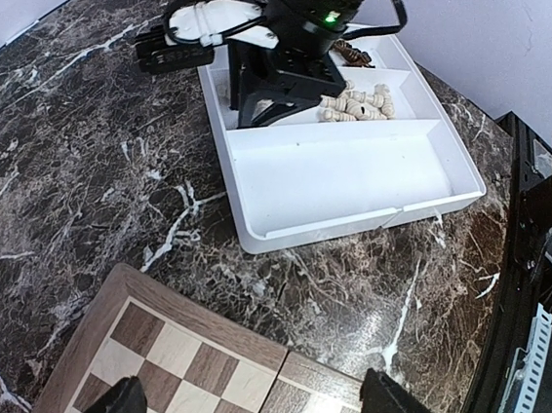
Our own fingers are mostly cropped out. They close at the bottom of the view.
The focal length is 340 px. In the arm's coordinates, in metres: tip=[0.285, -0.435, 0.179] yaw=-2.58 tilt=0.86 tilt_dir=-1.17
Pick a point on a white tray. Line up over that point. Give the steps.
White tray: at (307, 181)
Spot straight below the gripper: (219, 376)
Error right in the picture ≈ 0.084 m
Error up in the picture ≈ 0.171 m
Picture right, in the arm's axes = (cos(yaw), sin(yaw)) = (cos(-2.58), sin(-2.58)) = (-0.846, -0.533)
Picture up, in the arm's axes = (-sin(yaw), cos(yaw)) = (0.533, -0.846)
Move = error right × picture right + error up × picture up = 0.084 × (-0.846, -0.533) + 0.171 × (0.533, -0.846) = (0.020, -0.189) m
Target = tip + move = (0.285, -0.435) + (0.020, -0.189) = (0.305, -0.624) m
Distance to move = √(0.020² + (-0.189)²) = 0.190 m
Lined up already (within 0.02 m)? 0.190 ≥ 0.02, so no
